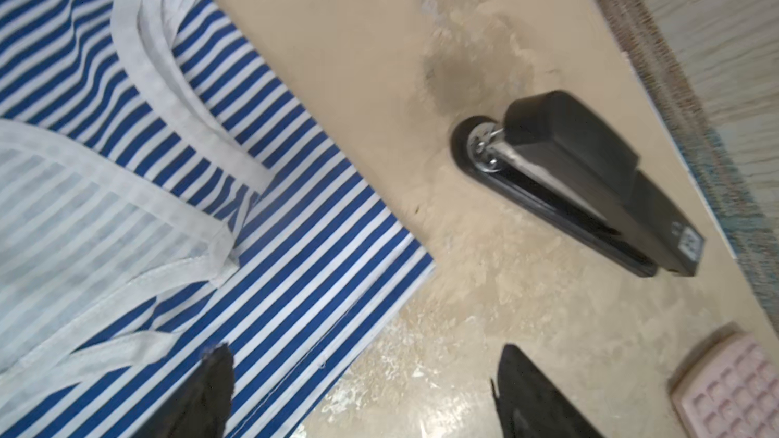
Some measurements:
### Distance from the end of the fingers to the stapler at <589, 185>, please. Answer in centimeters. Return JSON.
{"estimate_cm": 14.0}

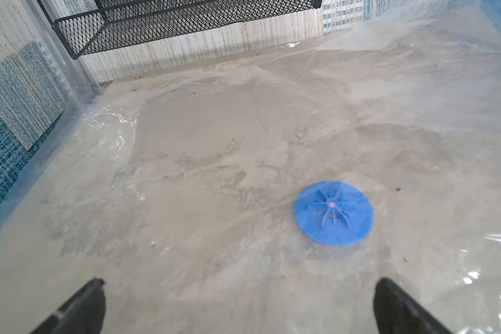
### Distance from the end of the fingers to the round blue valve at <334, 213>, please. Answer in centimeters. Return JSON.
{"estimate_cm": 11.3}

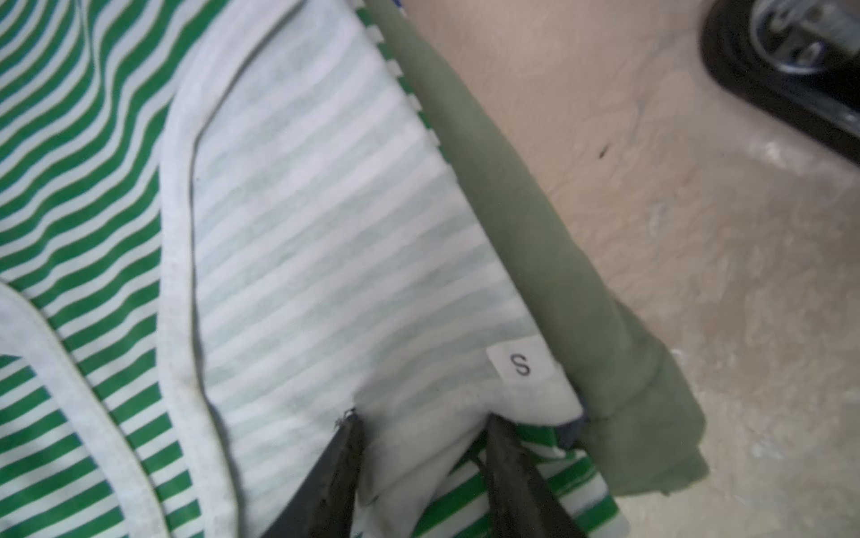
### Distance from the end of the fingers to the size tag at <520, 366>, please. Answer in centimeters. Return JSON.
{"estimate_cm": 3.9}

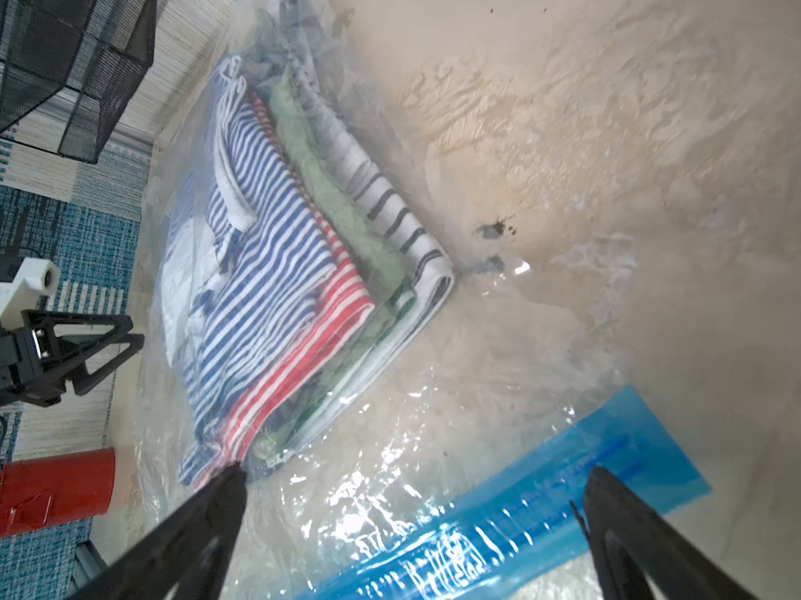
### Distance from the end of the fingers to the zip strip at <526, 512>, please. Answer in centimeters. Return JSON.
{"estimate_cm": 6.0}

